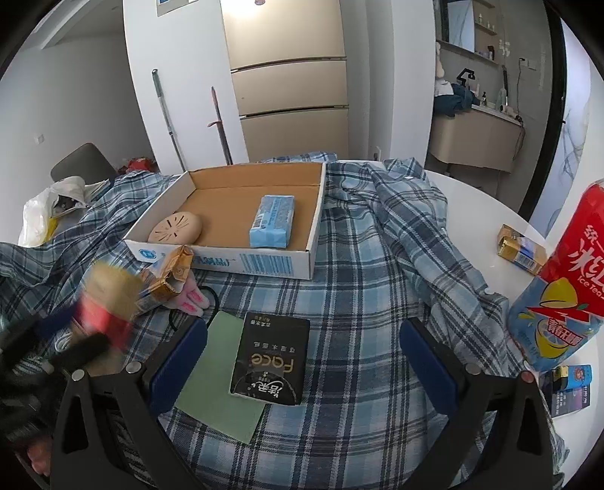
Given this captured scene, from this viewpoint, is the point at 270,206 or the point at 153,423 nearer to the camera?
the point at 153,423

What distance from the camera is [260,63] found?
772 mm

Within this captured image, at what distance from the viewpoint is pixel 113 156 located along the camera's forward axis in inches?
83.92

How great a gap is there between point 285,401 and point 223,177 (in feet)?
1.12

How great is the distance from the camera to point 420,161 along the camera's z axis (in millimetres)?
1185

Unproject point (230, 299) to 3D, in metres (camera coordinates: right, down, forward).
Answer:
(-0.069, 0.047, 0.215)

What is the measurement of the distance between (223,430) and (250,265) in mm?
151

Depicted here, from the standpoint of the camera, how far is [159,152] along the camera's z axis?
150.6cm

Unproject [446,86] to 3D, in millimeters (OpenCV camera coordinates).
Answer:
(793, -900, 833)

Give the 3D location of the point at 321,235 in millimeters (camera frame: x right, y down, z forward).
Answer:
(24, -19, 270)

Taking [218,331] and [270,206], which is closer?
[218,331]

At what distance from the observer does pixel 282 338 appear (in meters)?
0.15

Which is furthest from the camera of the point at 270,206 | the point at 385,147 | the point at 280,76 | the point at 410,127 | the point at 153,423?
the point at 385,147

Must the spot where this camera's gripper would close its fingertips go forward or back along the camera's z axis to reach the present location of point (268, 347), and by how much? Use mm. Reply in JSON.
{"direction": "forward", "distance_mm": 19}

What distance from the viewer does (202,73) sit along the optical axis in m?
1.12

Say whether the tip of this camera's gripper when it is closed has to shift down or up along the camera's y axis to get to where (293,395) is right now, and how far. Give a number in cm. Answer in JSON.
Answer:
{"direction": "down", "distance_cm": 5.7}

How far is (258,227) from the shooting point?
24.8cm

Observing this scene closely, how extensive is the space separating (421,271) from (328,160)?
1.051 ft

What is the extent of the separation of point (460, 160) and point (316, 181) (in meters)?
1.35

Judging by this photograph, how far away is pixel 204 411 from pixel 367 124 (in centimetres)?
175.9

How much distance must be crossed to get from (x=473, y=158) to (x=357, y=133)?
847 millimetres

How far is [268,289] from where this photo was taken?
220mm

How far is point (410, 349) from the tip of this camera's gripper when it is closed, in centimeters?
6.2

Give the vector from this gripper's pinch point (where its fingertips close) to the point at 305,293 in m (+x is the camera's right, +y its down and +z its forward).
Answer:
(0.003, 0.003, 0.085)

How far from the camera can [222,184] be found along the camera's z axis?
1.206 ft

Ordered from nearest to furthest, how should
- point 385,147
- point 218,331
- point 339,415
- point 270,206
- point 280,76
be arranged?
1. point 339,415
2. point 218,331
3. point 270,206
4. point 280,76
5. point 385,147
